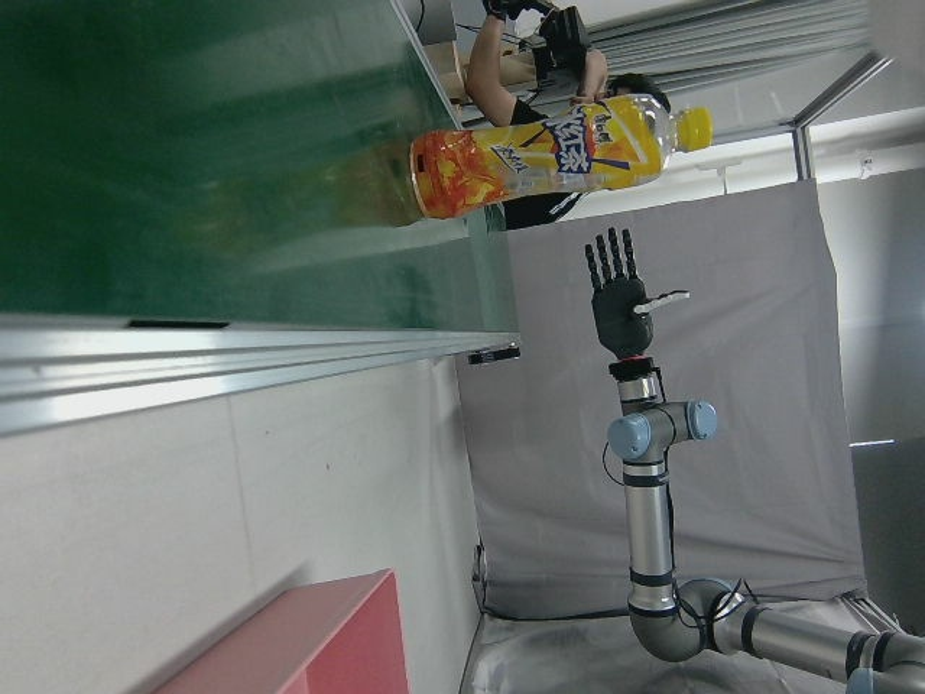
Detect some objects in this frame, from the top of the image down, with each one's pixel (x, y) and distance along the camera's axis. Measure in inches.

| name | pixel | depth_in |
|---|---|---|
| yellow drink bottle | [625, 140] | 20.2 |
| grey curtain | [769, 502] | 64.1 |
| pink box | [341, 636] | 25.6 |

